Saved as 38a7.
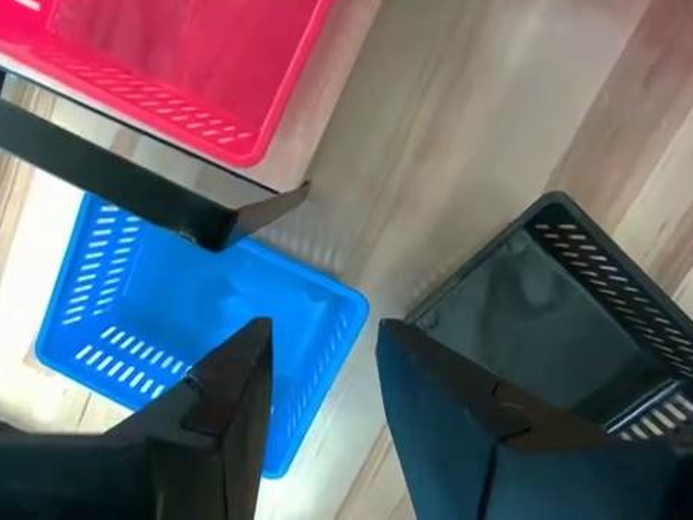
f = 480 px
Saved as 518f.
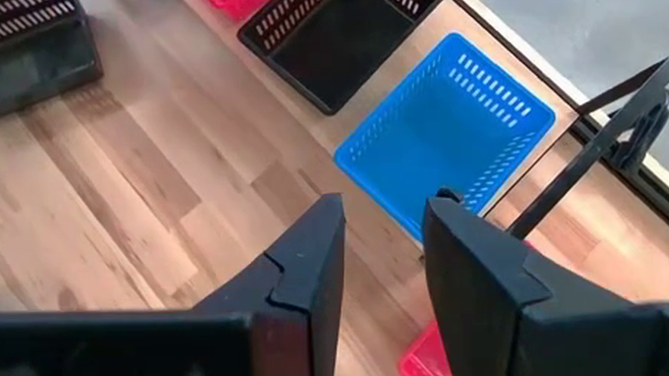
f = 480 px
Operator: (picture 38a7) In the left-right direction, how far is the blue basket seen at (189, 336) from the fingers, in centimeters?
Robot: Left by 7.6 cm.
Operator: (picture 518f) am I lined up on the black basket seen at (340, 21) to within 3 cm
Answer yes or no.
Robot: Yes.
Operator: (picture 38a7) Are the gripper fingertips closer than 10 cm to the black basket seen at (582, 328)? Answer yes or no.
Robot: No.
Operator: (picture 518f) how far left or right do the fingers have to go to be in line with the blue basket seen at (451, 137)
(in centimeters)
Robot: Right by 9.2 cm.
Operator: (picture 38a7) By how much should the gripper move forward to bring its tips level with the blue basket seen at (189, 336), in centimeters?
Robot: Approximately 17.8 cm.
